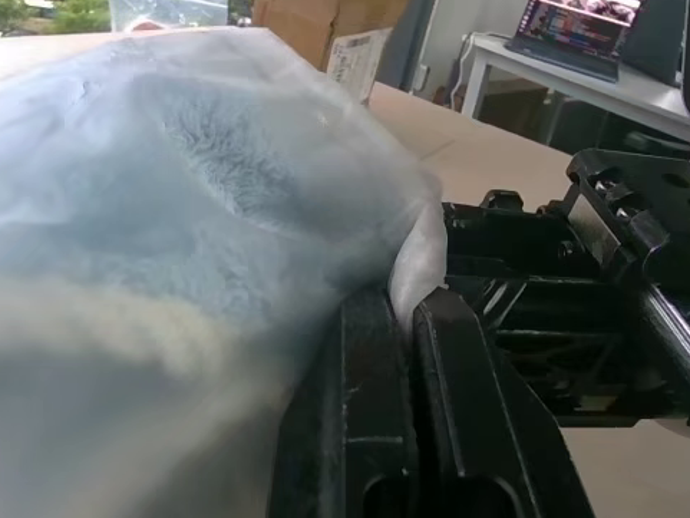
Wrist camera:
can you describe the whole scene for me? a black robotic gripper pinches a translucent plastic bag that holds something soft, pale blue and cream. the bag is over a light-coloured table with a cardboard box behind it. in the background there's an open laptop on a white desk, and some greenery shows at the top left.
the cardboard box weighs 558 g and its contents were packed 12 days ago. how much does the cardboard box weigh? 558 g
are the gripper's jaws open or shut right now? the jaws are nearly shut, pinching the edge of some thin plastic.
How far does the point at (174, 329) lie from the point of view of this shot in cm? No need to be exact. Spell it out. Eight centimetres.
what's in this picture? a black gripper is holding the edge of a cloudy plastic bag with something fuzzy and light blue inside, above a pale table.
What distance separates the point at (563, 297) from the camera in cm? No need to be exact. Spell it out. Eleven centimetres.
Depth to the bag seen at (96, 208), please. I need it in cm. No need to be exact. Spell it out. Eight centimetres.
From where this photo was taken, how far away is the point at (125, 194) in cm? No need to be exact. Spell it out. Eight centimetres.
